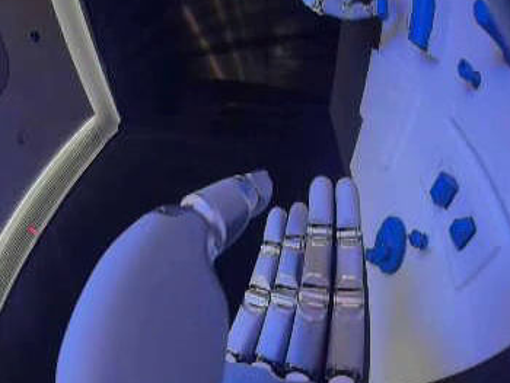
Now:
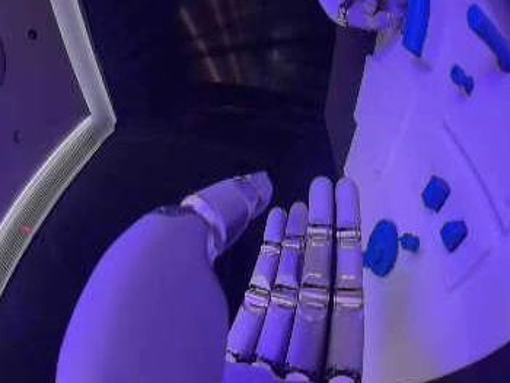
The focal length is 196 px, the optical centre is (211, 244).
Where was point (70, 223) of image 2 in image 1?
[76, 223]
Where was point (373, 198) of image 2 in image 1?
[380, 195]
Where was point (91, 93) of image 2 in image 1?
[94, 94]
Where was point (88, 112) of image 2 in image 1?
[92, 112]
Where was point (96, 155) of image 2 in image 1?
[101, 155]
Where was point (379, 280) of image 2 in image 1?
[386, 278]
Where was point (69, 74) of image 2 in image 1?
[72, 75]
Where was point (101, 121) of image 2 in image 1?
[105, 121]
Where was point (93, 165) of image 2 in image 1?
[98, 165]
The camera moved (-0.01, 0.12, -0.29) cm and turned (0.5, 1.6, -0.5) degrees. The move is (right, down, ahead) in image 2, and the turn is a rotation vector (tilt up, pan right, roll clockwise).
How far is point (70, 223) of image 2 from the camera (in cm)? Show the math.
Match in image 1: (76, 223)
Lens distortion: too large to triangulate
Depth by eye ≈ 114.3 cm
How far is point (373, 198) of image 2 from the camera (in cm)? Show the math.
Match in image 1: (380, 195)
Lens distortion: too large to triangulate
Depth by eye ≈ 24.0 cm
